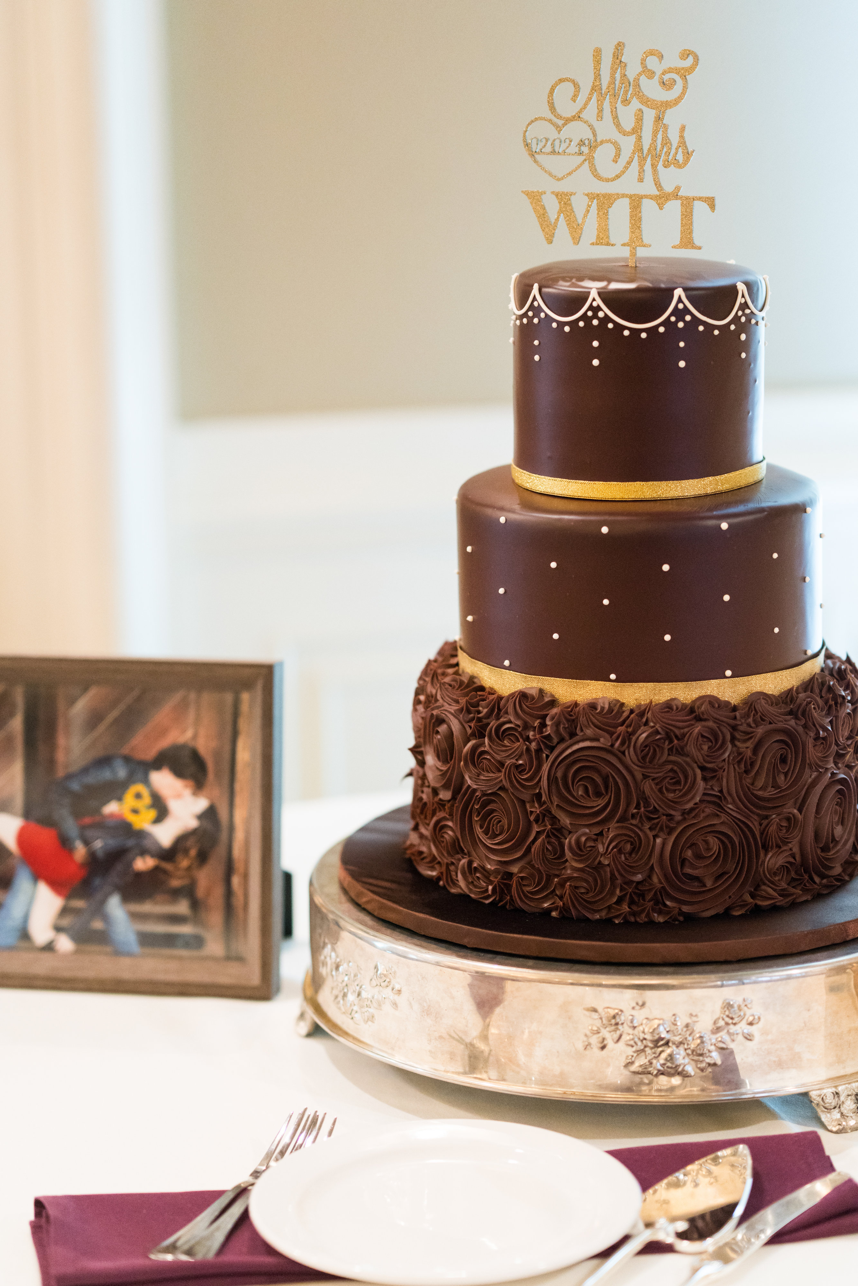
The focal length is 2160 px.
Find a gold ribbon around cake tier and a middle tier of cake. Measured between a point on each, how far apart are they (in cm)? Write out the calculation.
Gold ribbon around cake tier: at (640, 691), depth ≈ 128.6 cm
Middle tier of cake: at (641, 580), depth ≈ 127.3 cm
Offset across the image ≈ 6.6 cm
Depth offset = 128.6 − 127.3 = 1.3 cm
Distance = √(offset across the image² + depth offset²) = √(6.6² + 1.3²) = 6.7 cm
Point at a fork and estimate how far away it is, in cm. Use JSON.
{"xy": [238, 1195], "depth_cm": 115.5}
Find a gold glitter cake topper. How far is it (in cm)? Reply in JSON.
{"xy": [618, 147], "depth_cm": 133.7}
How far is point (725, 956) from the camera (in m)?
1.241
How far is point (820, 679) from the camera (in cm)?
133.0
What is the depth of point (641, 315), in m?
1.281
